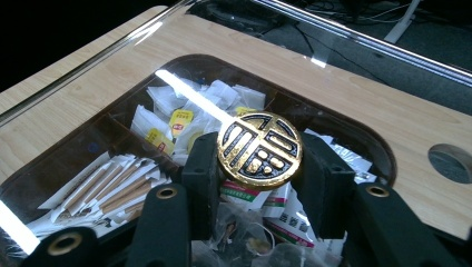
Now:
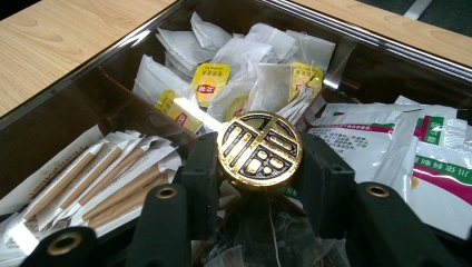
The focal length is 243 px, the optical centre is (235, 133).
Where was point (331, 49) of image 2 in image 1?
[263, 98]
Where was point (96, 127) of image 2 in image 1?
[106, 152]
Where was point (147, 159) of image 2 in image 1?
[138, 172]
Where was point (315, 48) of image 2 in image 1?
[252, 97]
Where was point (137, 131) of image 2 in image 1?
[133, 154]
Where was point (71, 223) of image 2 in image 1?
[92, 210]
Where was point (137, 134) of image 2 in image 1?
[133, 156]
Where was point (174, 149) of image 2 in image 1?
[155, 165]
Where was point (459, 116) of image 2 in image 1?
[334, 142]
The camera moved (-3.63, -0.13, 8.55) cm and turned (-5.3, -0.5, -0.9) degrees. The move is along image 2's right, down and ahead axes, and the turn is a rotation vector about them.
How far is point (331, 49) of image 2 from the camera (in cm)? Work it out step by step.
Match in image 1: (263, 98)
Lens distortion: small
Without the rotation = (263, 98) rotated by (5.3, 0.5, 0.9) degrees = (266, 75)
Disparity in x = 266 − 331 = -65 px
Pixels from centre = 266 − 235 = 31 px
Depth = (focal length × move right − pixels from centre × move ahead) ÷ disparity = (243 × (-3.63) − 31 × 8.55) ÷ (-65) = (-882.09 − 265.05) ÷ (-65) = -1147.14 ÷ (-65) = 17.6 cm
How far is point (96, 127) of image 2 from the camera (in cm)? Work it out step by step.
Match in image 1: (106, 152)
Lens distortion: small
Without the rotation = (106, 152) rotated by (5.3, 0.5, 0.9) degrees = (109, 127)
Disparity in x = 109 − 96 = 13 px
Pixels from centre = 109 − 235 = -126 px
Depth = (focal length × move right − pixels from centre × move ahead) ÷ disparity = (243 × (-3.63) − (-126) × 8.55) ÷ 13 = (-882.09 − (-1077.3)) ÷ 13 = 195.21 ÷ 13 = 15.0 cm
